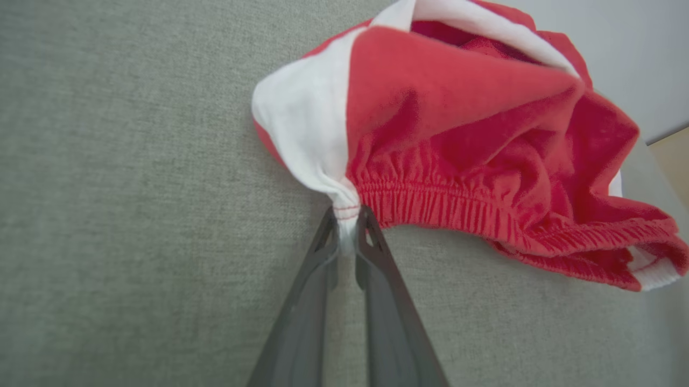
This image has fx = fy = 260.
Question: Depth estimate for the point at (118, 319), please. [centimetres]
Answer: 7 centimetres

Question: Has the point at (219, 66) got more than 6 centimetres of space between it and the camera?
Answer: Yes

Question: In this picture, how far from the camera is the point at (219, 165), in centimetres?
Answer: 9 centimetres

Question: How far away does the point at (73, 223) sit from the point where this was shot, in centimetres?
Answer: 7 centimetres

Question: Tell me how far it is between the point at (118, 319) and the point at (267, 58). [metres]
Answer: 0.11 metres

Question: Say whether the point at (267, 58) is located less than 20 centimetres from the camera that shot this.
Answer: Yes

